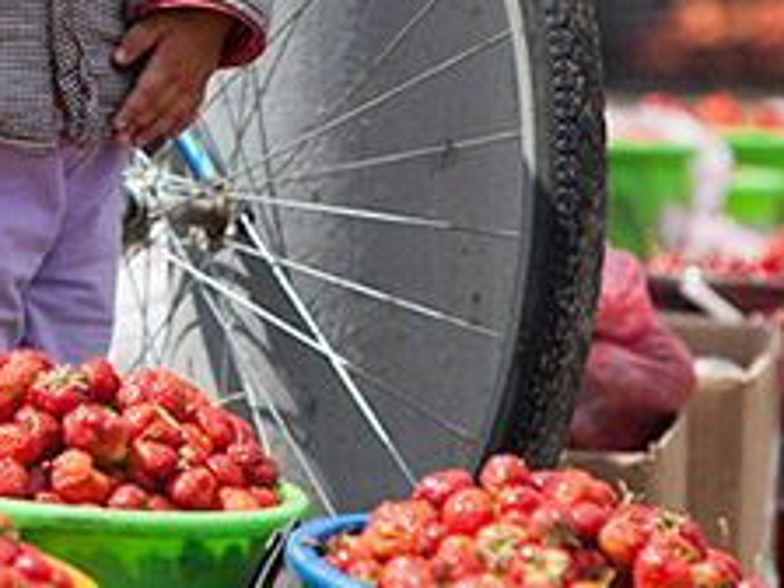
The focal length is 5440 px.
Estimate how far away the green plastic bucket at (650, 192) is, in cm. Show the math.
Endpoints: (644, 142), (644, 258)
Real size ≈ 18.0 cm
Size in pixels = 258 − 142 = 116 px
Distance from the camera = focal length × real size ÷ size in pixels = 5440 × 18.0 ÷ 116 = 844.1 cm
